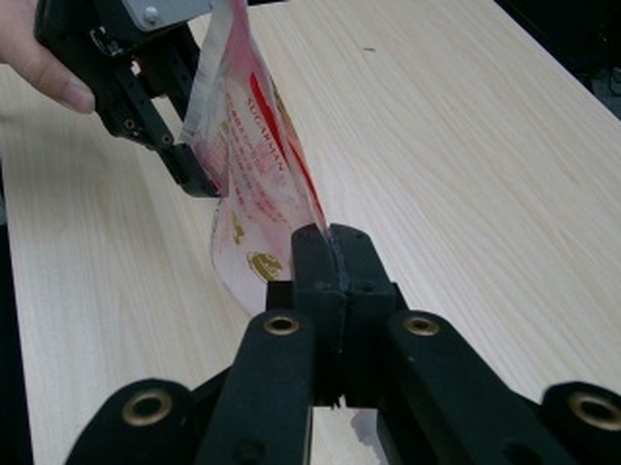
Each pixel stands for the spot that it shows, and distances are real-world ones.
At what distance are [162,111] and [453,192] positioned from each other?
0.273m

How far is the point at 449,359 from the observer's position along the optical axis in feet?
0.211

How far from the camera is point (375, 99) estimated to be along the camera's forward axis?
432 mm

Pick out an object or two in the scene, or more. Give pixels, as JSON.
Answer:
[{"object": "bag", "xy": [255, 163]}]

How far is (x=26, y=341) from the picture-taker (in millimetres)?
268

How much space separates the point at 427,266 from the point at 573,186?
183 mm

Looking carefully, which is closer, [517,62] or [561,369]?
[561,369]

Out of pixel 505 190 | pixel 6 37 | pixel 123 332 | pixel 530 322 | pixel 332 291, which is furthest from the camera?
pixel 505 190

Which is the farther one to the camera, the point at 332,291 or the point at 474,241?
the point at 474,241

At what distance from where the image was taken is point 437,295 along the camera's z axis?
32.9 cm

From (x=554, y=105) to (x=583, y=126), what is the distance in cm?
3.7

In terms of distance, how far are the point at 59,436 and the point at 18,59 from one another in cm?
21.4

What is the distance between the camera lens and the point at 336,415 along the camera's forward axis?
27.3 cm

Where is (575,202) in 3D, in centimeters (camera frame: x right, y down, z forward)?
(24.4, -2.8, 39.9)

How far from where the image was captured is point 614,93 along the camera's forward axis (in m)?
1.506

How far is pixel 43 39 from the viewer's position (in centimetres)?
19.8

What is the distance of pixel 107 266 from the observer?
30.3 centimetres

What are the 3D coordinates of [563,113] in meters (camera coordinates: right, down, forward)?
(0.271, -0.128, 0.463)
